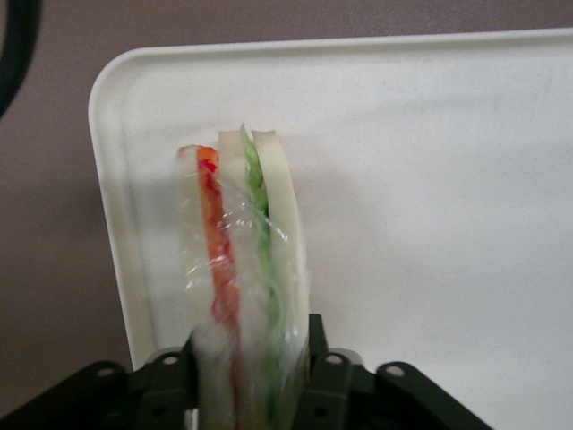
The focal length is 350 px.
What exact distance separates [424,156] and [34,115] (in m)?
0.213

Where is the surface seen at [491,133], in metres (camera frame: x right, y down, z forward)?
(0.107, -0.046, 0.183)

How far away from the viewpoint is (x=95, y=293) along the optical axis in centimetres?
21.3

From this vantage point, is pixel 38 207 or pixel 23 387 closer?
pixel 38 207

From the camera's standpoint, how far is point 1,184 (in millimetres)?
198

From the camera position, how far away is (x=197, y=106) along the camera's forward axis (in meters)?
0.181

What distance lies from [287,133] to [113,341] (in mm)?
171

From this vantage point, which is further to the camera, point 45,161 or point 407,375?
point 45,161

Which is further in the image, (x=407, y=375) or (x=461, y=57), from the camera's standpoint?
(x=461, y=57)

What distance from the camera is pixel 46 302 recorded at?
0.216 meters

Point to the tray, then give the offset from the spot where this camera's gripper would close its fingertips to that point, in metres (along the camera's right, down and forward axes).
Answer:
(431, 178), offset (0.090, -0.075, 0.026)

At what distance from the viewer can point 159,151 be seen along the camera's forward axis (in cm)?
18.8

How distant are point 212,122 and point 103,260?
4.21 inches

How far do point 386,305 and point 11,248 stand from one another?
0.228 meters

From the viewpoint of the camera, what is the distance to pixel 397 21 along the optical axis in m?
0.171

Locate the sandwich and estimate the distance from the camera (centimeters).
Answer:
(242,251), 12.3 centimeters

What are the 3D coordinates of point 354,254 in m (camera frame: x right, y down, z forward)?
(0.038, 0.020, 0.201)

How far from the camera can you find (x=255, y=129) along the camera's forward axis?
184mm

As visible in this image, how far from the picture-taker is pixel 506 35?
0.558 ft
